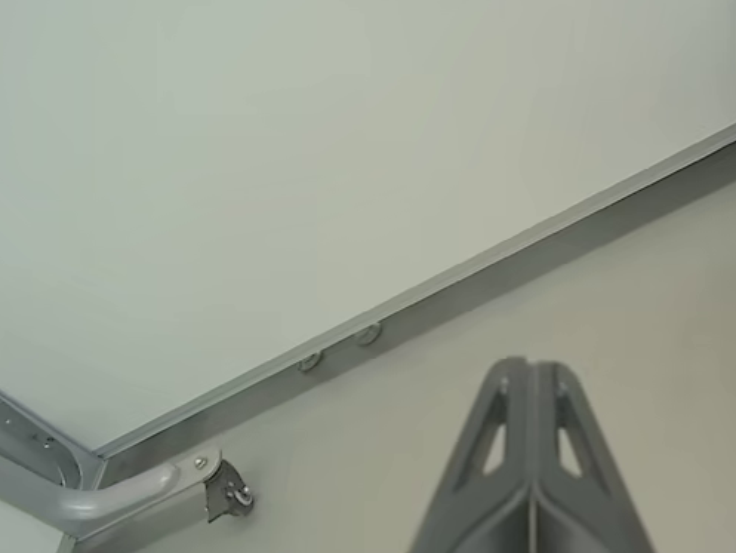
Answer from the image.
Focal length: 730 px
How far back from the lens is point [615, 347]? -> 70.6 cm
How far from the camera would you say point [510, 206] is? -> 79.5 cm
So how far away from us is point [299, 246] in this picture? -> 83.4 cm
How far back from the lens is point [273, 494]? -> 87.9 cm
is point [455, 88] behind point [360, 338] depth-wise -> No
